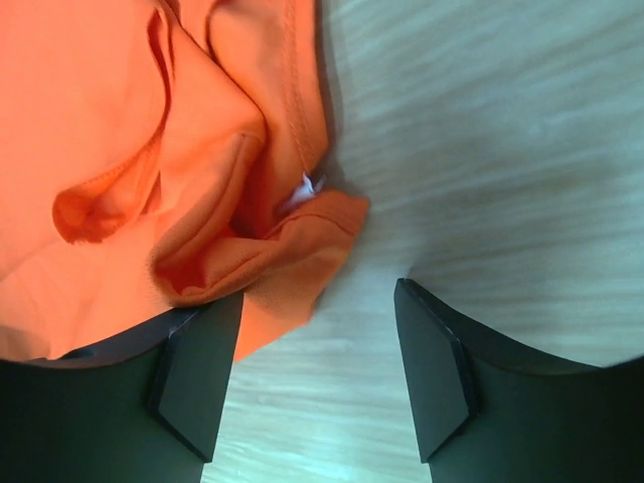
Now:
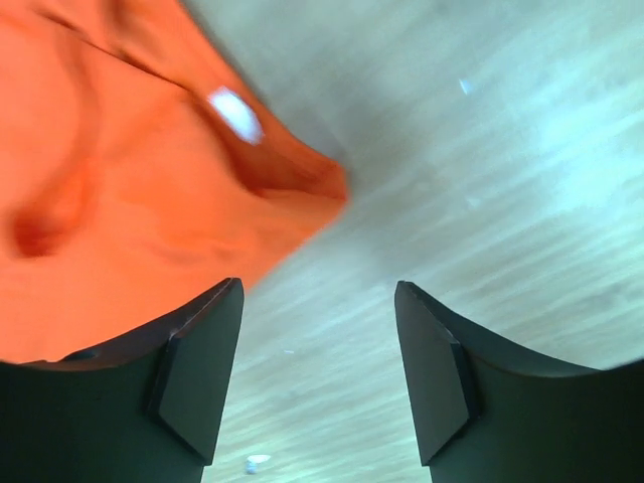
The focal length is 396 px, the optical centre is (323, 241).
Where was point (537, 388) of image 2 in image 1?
on the gripper
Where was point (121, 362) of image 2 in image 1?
on the gripper
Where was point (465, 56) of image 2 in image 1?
out of view
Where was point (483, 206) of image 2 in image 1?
out of view
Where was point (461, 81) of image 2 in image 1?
out of view
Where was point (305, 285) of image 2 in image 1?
hidden
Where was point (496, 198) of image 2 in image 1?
out of view
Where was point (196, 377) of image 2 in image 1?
on the gripper
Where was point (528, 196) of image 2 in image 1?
out of view
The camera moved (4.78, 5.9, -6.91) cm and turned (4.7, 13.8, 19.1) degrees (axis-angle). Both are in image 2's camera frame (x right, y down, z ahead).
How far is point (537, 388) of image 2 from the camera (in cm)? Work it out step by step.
In image 1: it moves with the camera, so can't triangulate
Estimated depth: about 5.2 cm
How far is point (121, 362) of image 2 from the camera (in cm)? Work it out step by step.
In image 1: it moves with the camera, so can't triangulate
Estimated depth: about 6.8 cm
